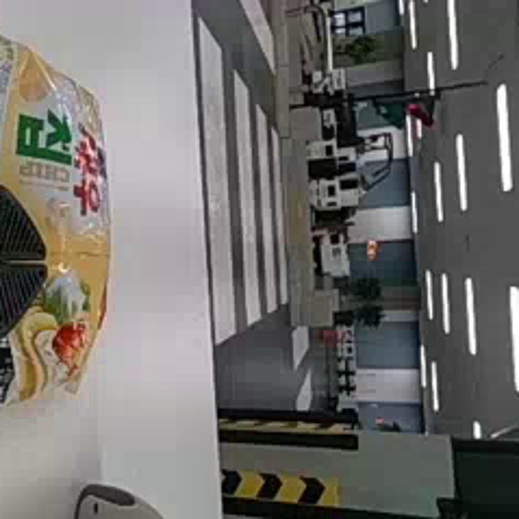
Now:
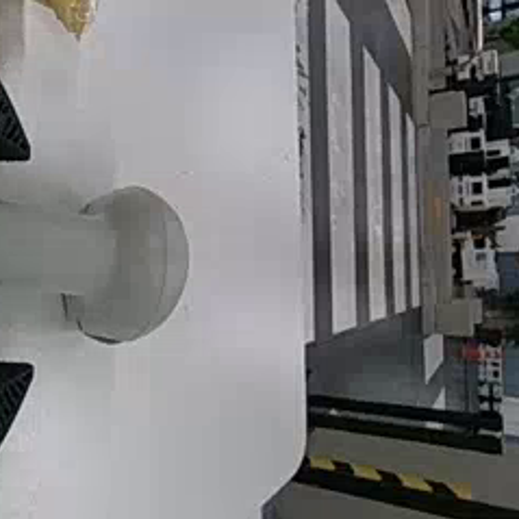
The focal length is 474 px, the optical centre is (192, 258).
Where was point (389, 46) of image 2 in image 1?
[255, 66]
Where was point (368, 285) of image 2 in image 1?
[244, 292]
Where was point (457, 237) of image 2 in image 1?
[316, 234]
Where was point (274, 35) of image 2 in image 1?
[190, 220]
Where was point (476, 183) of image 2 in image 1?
[330, 186]
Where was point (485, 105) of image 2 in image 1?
[336, 116]
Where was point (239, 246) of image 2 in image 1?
[175, 421]
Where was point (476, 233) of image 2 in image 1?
[332, 229]
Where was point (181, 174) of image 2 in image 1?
[137, 400]
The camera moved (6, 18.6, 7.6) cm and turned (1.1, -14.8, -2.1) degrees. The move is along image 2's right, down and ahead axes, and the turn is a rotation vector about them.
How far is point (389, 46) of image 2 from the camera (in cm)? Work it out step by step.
Match in image 1: (255, 66)
Lens distortion: small
With the camera's turn undone = (255, 66) rotated by (-1.1, 14.8, 2.1) degrees = (394, 68)
Parallax in y = 68 − 46 = 22 px
Pixels from centre = 68 − 258 = -190 px
Depth = (focal length × move down − pixels from centre × move ahead) ÷ parallax = (474 × 18.6 − (-190) × 7.6) ÷ 22 = (8816.4 − (-1444)) ÷ 22 = 10260.4 ÷ 22 = 466.4 cm
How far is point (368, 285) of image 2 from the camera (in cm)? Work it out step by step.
Match in image 1: (244, 292)
Lens distortion: small
With the camera's turn undone = (244, 292) rotated by (-1.1, 14.8, 2.1) degrees = (373, 308)
Parallax in y = 308 − 285 = 23 px
Pixels from centre = 308 − 258 = 50 px
Depth = (focal length × move down − pixels from centre × move ahead) ÷ parallax = (474 × 18.6 − 50 × 7.6) ÷ 23 = (8816.4 − 380) ÷ 23 = 8436.4 ÷ 23 = 366.8 cm
